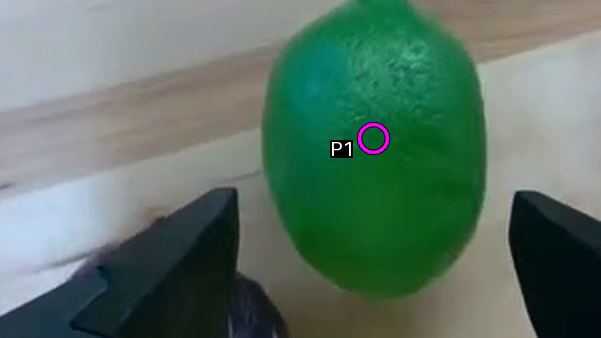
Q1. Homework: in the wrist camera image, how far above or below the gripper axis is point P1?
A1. Up by 0.01 m

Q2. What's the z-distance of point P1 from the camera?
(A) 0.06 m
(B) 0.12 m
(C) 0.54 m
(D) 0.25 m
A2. B

